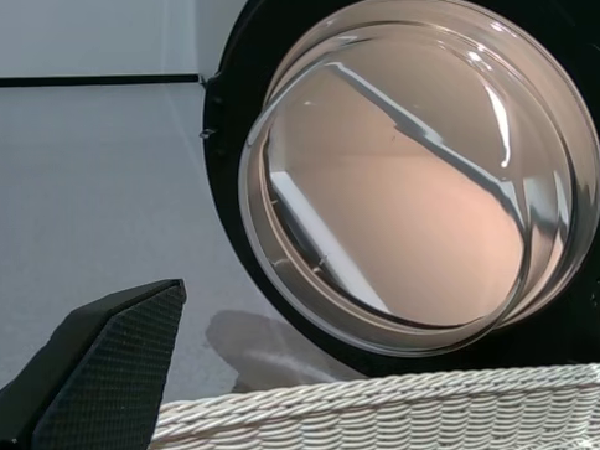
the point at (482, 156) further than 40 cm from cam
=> No
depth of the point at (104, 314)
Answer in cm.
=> Around 8.8 cm
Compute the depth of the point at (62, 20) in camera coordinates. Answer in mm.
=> Around 1426 mm
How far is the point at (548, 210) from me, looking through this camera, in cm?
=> Around 32.1 cm
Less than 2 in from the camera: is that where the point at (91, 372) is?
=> No
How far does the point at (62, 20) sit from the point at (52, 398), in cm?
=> Around 160.5 cm
